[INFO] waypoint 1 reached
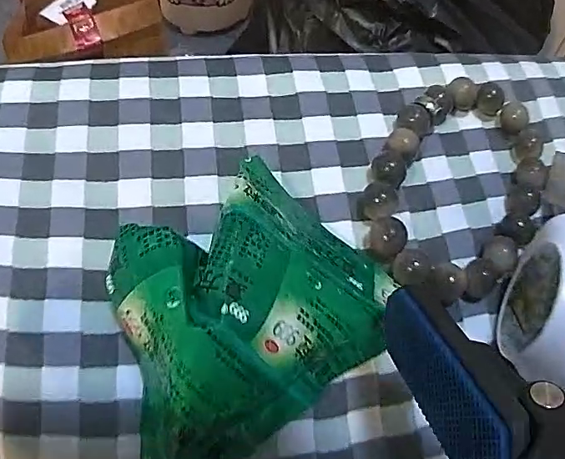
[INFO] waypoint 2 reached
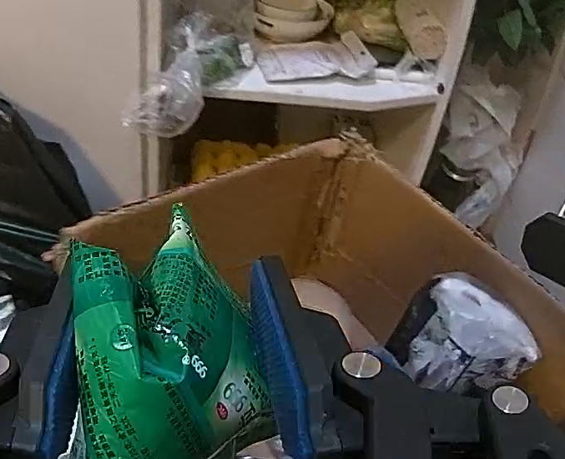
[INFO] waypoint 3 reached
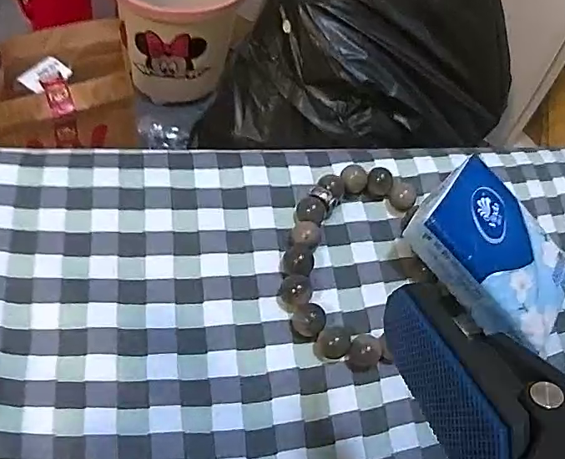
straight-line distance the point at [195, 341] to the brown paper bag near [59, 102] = 484 millimetres
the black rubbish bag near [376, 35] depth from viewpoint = 638 millimetres
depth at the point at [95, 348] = 160 millimetres
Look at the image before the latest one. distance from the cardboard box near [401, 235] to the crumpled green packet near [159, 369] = 301 millimetres
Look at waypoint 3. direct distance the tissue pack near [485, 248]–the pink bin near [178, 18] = 665 millimetres
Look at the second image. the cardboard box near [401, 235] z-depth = 366 millimetres
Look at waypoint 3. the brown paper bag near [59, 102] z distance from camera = 552 millimetres
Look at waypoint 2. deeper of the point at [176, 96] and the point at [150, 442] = the point at [176, 96]
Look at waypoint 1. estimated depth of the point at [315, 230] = 138 millimetres
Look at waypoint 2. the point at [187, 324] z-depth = 92 millimetres
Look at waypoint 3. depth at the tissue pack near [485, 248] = 182 millimetres
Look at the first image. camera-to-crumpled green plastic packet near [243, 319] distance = 105 millimetres
